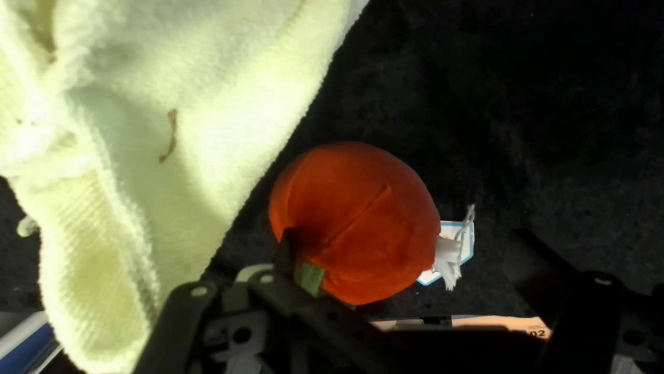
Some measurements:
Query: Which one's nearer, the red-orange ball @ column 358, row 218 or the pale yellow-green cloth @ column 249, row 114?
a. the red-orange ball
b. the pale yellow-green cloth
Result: b
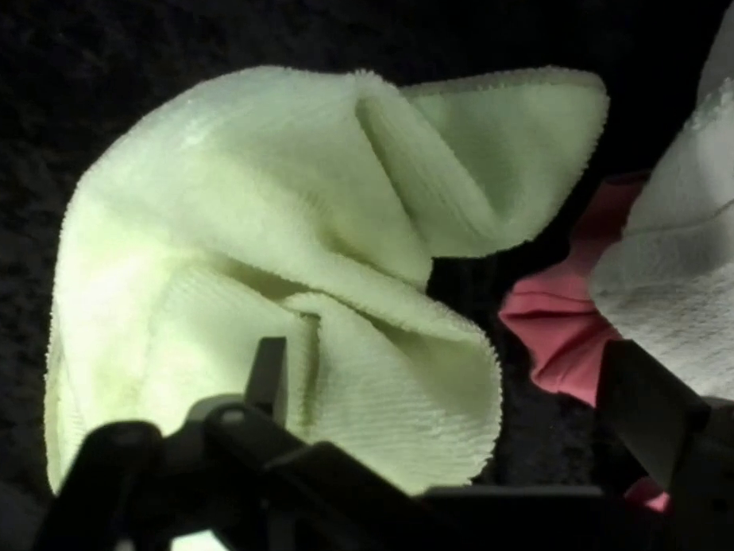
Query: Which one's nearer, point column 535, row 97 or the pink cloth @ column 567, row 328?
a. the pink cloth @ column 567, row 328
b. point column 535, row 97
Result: b
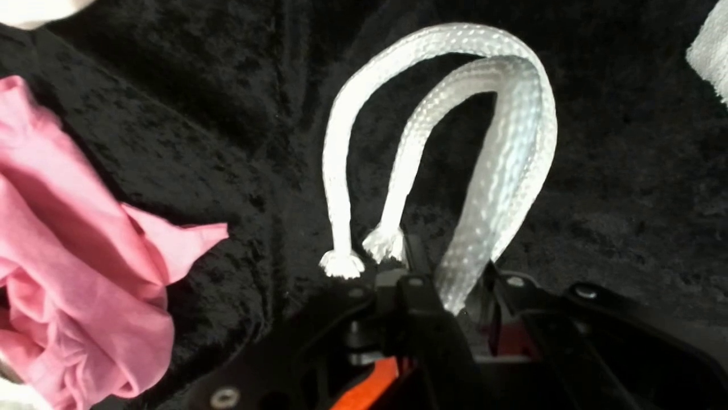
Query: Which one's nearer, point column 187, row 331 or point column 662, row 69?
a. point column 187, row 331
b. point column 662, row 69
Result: b
